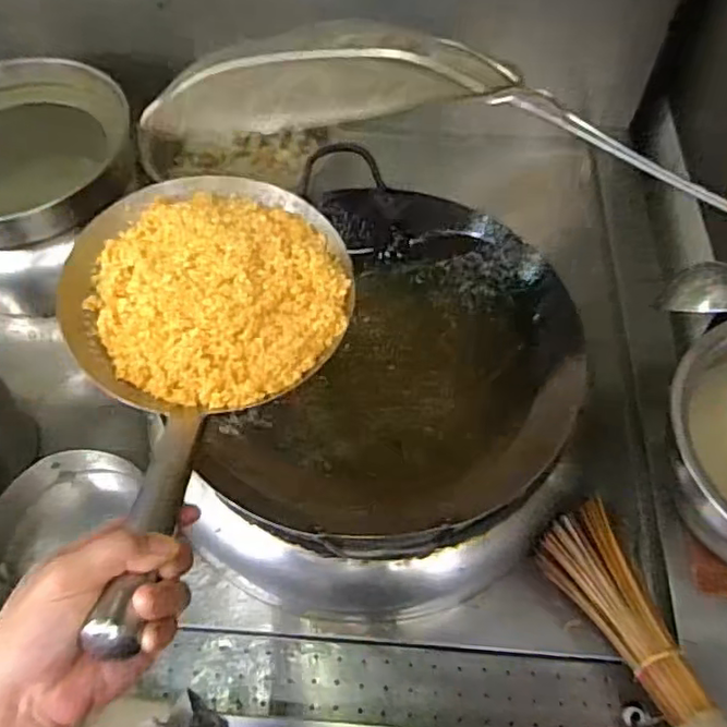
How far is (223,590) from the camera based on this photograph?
28.74 inches

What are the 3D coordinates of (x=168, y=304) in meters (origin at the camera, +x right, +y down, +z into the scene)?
(-0.156, -0.046, 0.534)

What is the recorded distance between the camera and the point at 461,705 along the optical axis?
2.147ft

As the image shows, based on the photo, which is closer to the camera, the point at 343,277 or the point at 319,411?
the point at 343,277

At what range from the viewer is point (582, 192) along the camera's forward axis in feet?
3.514

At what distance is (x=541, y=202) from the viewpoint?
1107 mm

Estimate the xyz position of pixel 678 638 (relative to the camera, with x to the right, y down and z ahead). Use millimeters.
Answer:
(324, 283, 668)

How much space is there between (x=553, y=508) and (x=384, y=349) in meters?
0.257

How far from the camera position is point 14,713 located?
12.59 inches

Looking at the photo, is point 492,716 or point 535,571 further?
point 535,571

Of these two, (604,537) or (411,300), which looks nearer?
(604,537)

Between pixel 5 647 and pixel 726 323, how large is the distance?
72.6cm

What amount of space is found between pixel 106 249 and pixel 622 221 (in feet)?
2.509

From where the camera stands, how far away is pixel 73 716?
0.334 m

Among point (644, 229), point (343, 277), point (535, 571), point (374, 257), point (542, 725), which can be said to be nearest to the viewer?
point (343, 277)

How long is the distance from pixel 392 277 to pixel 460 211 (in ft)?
0.369

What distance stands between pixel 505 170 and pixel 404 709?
32.81 inches

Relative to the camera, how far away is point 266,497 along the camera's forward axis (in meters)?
0.617

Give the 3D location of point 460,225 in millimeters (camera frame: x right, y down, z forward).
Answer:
(116, -164, 815)

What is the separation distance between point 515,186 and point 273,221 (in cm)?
64.2

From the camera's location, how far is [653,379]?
2.751 feet

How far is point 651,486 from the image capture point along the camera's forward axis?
0.765 m

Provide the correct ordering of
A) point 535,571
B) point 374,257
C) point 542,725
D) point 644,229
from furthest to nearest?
point 644,229 > point 374,257 > point 535,571 > point 542,725
